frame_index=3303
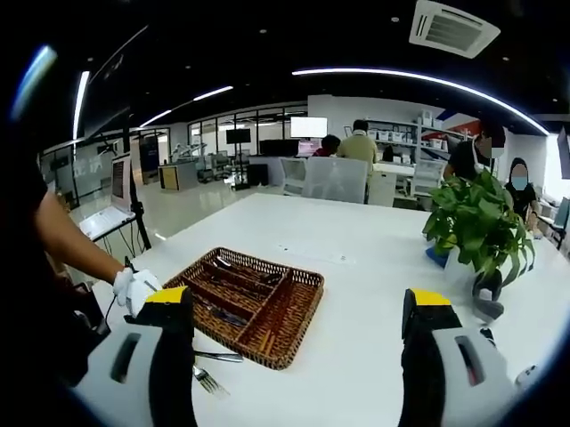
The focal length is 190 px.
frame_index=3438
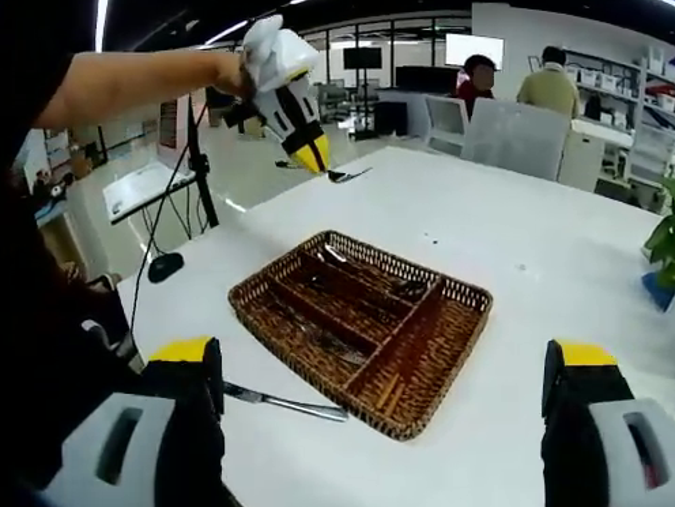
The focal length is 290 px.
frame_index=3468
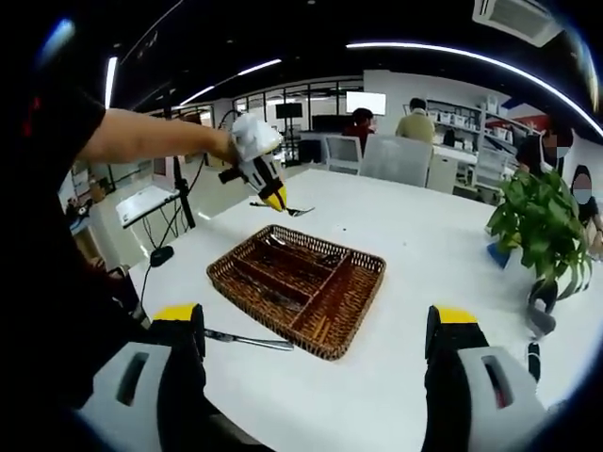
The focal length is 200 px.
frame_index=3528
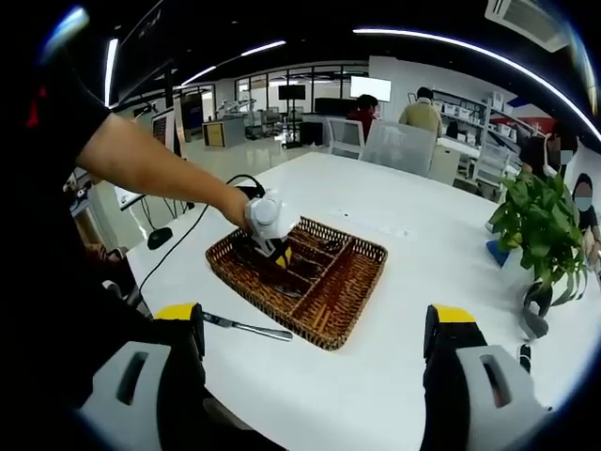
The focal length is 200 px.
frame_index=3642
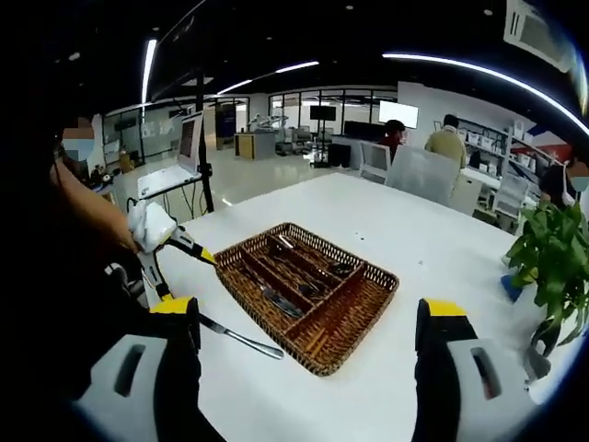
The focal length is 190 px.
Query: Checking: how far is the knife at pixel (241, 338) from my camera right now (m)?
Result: Roughly 0.28 metres.
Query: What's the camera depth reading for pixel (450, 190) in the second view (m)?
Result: Roughly 0.81 metres.
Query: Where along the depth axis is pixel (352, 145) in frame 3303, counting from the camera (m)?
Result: Roughly 2.15 metres.
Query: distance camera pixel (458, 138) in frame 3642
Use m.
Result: Roughly 1.51 metres.
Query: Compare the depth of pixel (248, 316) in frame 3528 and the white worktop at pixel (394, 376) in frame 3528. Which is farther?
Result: Pixel (248, 316) in frame 3528.
